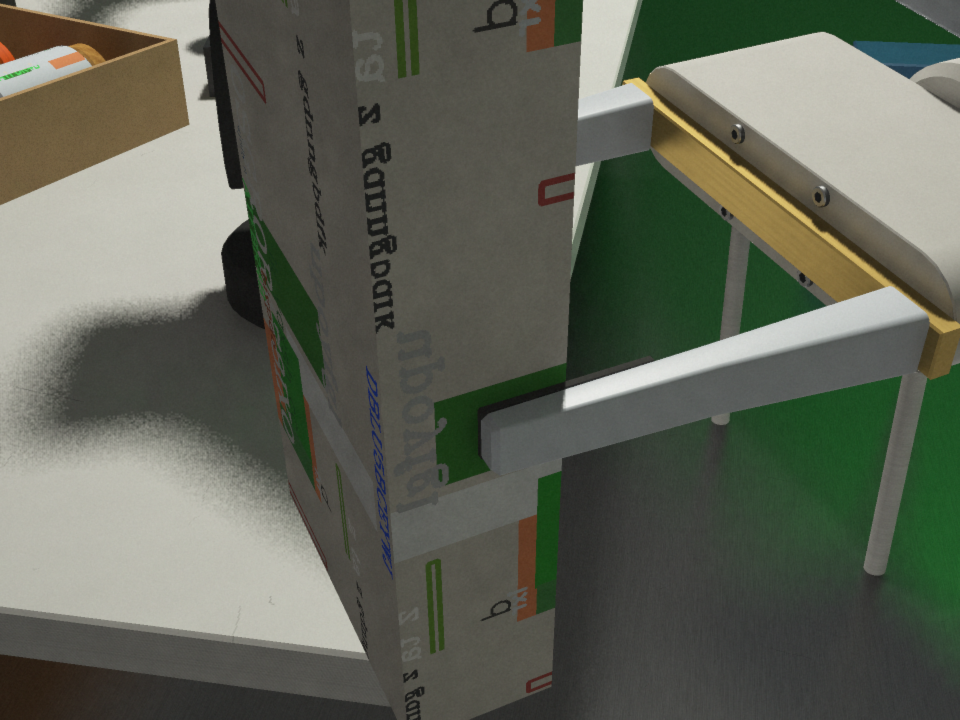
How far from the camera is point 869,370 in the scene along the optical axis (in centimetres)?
24.8

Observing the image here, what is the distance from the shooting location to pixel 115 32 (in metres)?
1.03

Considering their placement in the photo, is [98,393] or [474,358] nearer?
[474,358]

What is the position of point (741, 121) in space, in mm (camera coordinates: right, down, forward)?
(66, -60, 298)

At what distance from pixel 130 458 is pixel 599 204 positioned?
2.06 metres

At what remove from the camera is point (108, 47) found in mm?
1041

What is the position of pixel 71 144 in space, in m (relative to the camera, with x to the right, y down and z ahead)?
(-0.321, -0.169, 0.935)

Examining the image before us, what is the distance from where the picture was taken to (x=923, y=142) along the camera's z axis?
28.8 cm

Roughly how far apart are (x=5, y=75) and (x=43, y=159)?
0.09m

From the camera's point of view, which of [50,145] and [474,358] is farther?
[50,145]

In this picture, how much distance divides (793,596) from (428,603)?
136.7 centimetres

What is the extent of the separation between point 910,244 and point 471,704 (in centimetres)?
14.5

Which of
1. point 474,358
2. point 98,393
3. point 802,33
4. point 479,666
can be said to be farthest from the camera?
point 802,33

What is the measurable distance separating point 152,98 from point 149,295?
0.958 ft

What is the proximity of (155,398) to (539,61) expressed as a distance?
0.52m

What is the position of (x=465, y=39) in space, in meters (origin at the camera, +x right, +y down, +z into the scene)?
(-0.002, -0.048, 0.180)

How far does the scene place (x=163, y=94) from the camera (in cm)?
100.2

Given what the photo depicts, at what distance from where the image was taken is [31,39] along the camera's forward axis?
109.3cm

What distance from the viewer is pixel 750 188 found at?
292 mm

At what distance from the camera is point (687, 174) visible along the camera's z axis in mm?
317

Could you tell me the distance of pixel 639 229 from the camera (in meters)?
2.48

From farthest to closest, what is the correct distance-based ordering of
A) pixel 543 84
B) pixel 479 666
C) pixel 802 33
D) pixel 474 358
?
pixel 802 33 > pixel 479 666 > pixel 474 358 > pixel 543 84
